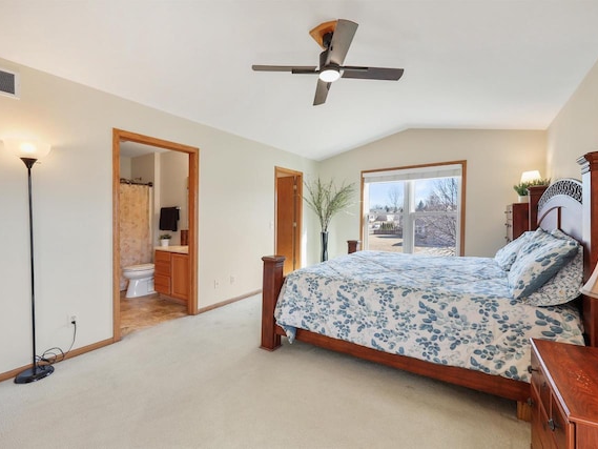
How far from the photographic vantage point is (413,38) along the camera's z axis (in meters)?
2.19

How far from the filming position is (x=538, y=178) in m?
3.56

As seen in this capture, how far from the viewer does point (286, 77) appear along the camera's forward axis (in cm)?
284

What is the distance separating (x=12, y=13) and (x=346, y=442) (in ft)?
10.8

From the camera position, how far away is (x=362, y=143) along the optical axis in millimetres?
5324

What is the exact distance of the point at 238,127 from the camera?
3.92 m

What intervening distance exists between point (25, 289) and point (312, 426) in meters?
2.41

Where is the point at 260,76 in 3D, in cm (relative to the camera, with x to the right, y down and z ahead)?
(-37, -143, 278)

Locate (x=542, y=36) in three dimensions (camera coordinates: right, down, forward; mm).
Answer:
(1716, -1323, 1967)

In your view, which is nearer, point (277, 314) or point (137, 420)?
point (137, 420)

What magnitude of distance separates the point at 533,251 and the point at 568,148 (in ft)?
5.62

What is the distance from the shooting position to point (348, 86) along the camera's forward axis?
3148 mm

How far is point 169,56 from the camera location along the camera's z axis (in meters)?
2.39

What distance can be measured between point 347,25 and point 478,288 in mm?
1963

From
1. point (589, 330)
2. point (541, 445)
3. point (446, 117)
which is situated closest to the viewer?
point (541, 445)

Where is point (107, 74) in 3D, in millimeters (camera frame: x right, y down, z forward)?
(-1644, -1294, 2517)

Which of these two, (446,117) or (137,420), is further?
(446,117)

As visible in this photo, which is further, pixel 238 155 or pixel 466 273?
pixel 238 155

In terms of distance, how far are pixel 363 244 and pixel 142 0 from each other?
4.69 meters

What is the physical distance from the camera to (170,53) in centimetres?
235

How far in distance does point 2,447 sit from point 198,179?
270cm

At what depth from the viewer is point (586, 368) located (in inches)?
44.6

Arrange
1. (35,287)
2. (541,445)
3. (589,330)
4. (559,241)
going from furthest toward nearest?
1. (35,287)
2. (559,241)
3. (589,330)
4. (541,445)
